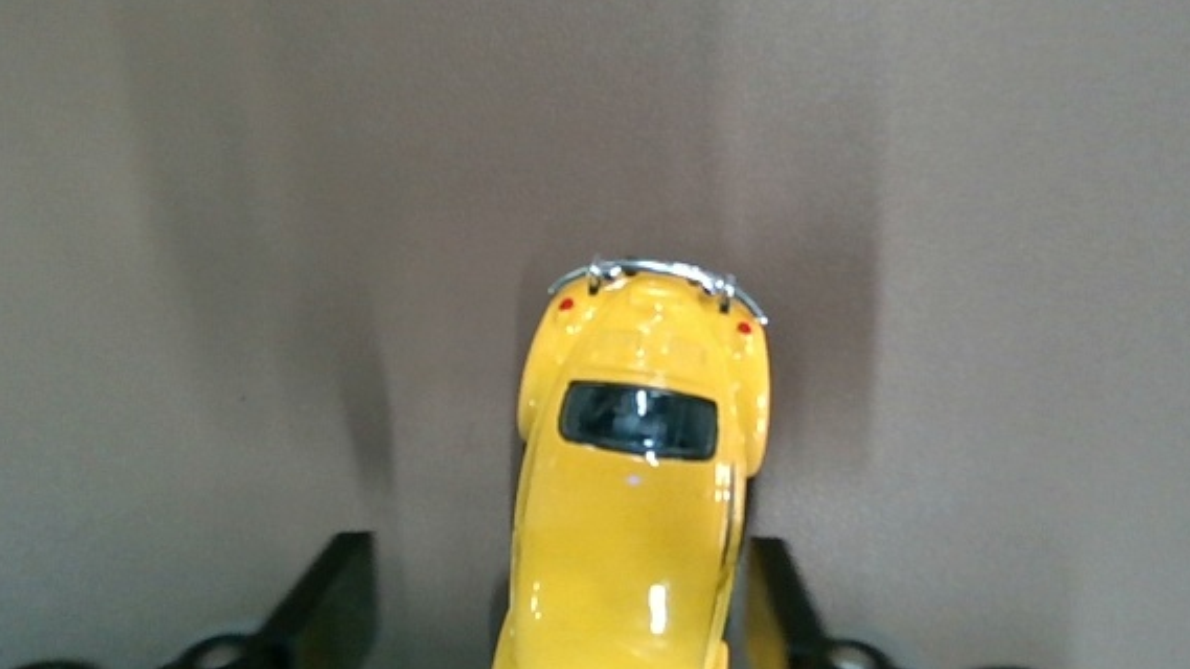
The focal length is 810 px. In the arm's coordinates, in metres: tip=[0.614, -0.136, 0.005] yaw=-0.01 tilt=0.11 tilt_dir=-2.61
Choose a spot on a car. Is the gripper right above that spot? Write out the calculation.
Car: at (626, 588)
Going straight down, the gripper lands at: (566, 569)
Offset right in the image ~ 0.015 m
Offset up in the image ~ 0.013 m (measured in the arm's xy plane; from this camera angle, the point appears below the landing spot)
Image right, in the arm's axes = (cos(yaw), sin(yaw)) = (cos(-0.01), sin(-0.01)) = (1.000, -0.010)
Image up, in the arm's axes = (-sin(yaw), cos(yaw)) = (0.010, 1.000)
Move = offset right * image right + offset up * image up = 0.015 * (1.000, -0.010) + 0.013 * (0.010, 1.000) = (0.015, 0.013) m
Target = tip + move = (0.614, -0.136) + (0.015, 0.013) = (0.629, -0.123) m
Distance to move = sqrt(0.015**2 + 0.013**2) = 0.01985 m
Lined up (within 0.02 m)? 0.01985 < 0.02, so yes
